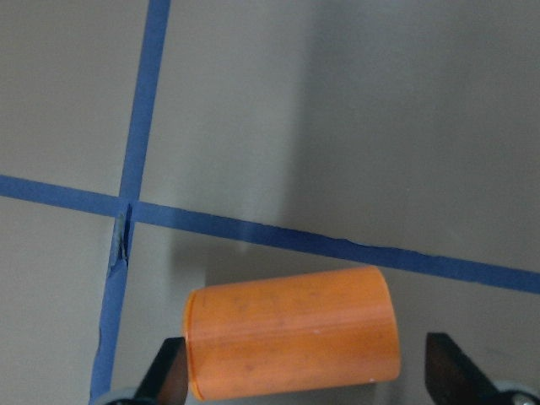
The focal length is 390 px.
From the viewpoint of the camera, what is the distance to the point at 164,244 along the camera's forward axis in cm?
18.9

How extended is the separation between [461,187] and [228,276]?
118mm

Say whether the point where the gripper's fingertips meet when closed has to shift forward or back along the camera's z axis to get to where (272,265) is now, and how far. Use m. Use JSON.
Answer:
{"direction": "forward", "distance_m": 0.027}

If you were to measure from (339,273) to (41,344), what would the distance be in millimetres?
152

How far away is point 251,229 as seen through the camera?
186mm

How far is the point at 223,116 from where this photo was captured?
0.604 ft

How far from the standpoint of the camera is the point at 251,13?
18.1 centimetres

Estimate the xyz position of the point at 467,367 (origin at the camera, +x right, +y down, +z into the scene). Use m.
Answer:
(0.059, 0.049, 0.117)

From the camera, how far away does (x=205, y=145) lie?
0.607ft

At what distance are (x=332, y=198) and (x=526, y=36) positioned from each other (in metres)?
0.115

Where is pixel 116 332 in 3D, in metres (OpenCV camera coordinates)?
(-0.076, 0.063, 0.192)

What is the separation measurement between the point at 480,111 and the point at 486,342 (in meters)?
0.110

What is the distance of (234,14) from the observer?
0.181 m

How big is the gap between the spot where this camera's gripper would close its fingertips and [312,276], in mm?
28

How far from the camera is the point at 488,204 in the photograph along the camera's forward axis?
18.3 centimetres

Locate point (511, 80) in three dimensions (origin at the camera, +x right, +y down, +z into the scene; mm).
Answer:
(110, -57, 179)

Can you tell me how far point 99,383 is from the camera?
0.194 m

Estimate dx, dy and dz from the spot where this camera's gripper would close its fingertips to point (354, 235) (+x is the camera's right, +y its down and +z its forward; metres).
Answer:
(0.027, -0.042, 0.025)

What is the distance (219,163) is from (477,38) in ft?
0.431

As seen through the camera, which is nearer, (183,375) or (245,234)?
(183,375)

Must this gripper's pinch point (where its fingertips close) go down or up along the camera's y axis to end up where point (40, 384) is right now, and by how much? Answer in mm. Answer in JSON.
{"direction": "down", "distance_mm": 33}

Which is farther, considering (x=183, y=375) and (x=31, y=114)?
(x=31, y=114)

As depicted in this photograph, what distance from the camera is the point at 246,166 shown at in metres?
0.185

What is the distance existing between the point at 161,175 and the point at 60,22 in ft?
0.282
